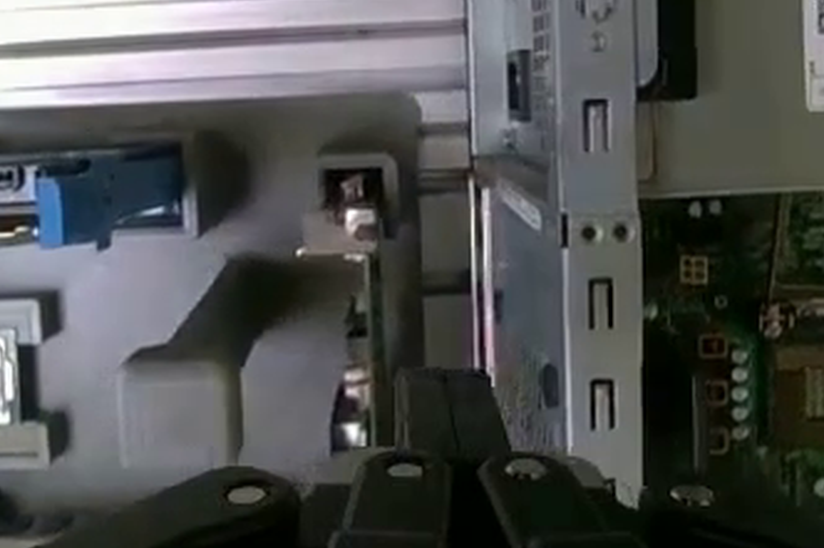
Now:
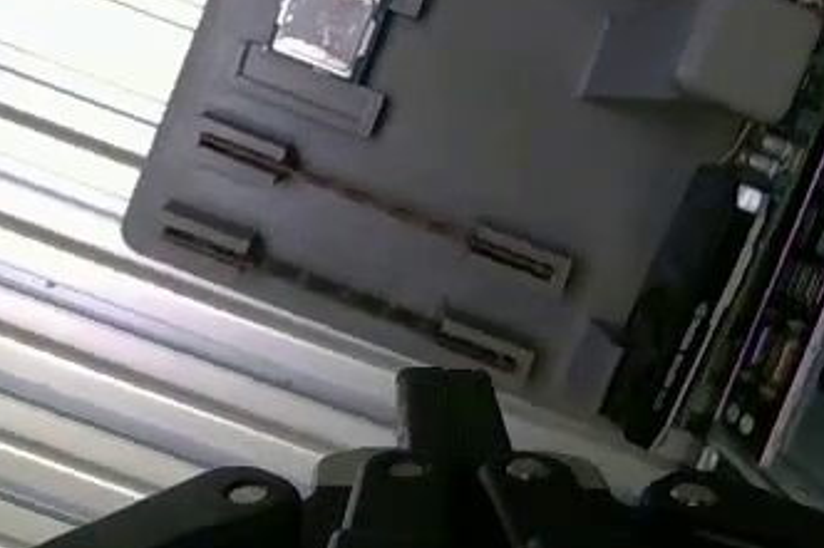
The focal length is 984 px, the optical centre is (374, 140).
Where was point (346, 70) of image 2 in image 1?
[4, 416]
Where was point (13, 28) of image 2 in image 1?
out of view
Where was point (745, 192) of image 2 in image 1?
[347, 430]
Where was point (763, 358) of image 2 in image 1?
hidden
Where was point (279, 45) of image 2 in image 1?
out of view
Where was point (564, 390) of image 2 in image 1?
out of view
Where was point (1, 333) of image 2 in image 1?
out of view
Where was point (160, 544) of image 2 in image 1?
on the gripper
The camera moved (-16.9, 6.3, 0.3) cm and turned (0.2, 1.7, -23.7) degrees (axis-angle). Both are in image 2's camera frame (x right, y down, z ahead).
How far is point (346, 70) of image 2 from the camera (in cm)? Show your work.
Same point in image 1: (4, 416)
Lens distortion: small
Corrected for the turn = (4, 416) rotated by (-0.2, -1.7, 23.7) degrees = (-111, 243)
Shift in x = -111 - 346 = -457 px
Pixels from centre = -111 - 374 = -485 px
Depth = (focal length * move right - pixels from centre * move ahead) / shift = (984 * (-16.9) - (-485) * 0.3) / (-457) = (-16629.6 - (-145.5)) / (-457) = -16484.1 / (-457) = 36.1 cm
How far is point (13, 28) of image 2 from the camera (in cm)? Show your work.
Same point in image 1: out of view, so can't triangulate
Depth by eye ≈ 37.2 cm
